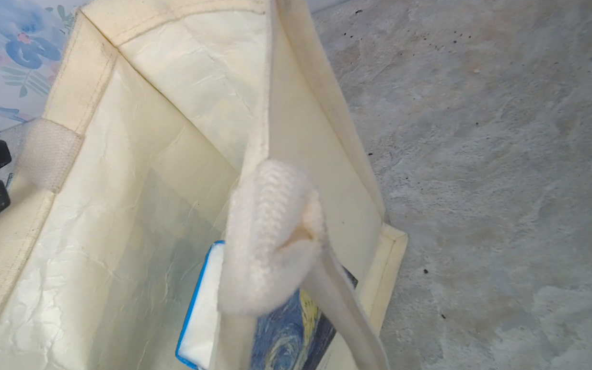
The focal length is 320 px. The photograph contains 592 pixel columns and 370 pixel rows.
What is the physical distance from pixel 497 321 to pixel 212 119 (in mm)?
290

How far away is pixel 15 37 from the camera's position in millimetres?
482

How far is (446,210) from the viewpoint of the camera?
1.201ft

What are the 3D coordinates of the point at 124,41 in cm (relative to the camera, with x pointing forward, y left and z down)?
(19.6, 11.2, -8.8)

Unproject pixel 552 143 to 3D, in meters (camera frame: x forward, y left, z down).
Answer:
(0.374, -0.229, -0.034)

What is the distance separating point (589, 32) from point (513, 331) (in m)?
0.290

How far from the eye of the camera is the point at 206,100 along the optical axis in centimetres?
23.0

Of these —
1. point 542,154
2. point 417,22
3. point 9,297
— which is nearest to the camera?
point 9,297

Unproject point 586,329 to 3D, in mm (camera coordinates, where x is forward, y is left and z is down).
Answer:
(309, -217, 107)

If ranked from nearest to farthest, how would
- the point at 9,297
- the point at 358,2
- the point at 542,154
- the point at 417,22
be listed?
the point at 9,297
the point at 542,154
the point at 417,22
the point at 358,2

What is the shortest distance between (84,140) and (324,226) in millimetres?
189

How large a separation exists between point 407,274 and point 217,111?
0.238 meters

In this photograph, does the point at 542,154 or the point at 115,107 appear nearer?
the point at 115,107

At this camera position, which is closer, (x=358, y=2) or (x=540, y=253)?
(x=540, y=253)

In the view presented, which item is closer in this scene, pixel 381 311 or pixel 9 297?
pixel 9 297

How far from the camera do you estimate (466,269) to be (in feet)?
1.118

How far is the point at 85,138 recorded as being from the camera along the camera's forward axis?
0.188 meters

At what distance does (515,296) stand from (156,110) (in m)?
0.333

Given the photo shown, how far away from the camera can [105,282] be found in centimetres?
19.5

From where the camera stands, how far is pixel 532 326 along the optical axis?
1.032 feet

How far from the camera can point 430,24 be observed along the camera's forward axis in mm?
463

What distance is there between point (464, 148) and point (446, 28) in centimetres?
15.4

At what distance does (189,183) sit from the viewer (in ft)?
0.838
